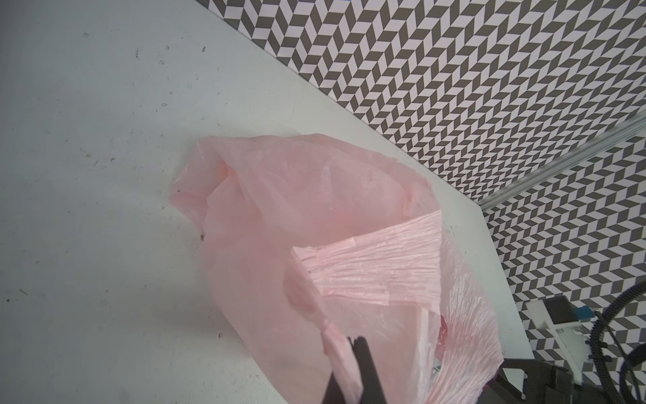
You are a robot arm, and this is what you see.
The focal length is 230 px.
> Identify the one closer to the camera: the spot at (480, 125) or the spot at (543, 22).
the spot at (543, 22)
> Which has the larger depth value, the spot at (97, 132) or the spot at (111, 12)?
the spot at (111, 12)
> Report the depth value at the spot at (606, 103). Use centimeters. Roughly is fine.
around 56 cm
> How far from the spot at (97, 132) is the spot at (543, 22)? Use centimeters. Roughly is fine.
around 70 cm
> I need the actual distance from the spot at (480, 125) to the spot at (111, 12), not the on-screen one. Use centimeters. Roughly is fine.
around 73 cm
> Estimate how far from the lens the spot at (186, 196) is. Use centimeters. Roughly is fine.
around 24 cm
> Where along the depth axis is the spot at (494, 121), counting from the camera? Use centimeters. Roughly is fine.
around 60 cm
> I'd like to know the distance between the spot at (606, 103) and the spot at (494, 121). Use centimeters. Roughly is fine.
around 25 cm
